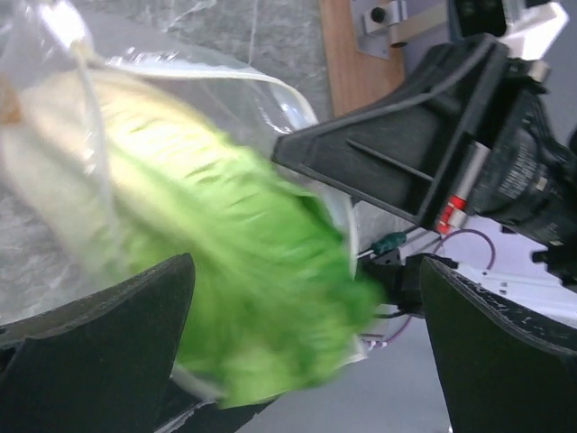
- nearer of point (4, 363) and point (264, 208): point (4, 363)
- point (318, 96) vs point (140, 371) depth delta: 46.8 centimetres
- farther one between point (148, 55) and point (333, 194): point (148, 55)
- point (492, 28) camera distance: 21.6 centimetres
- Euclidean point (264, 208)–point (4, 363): 12.8 centimetres
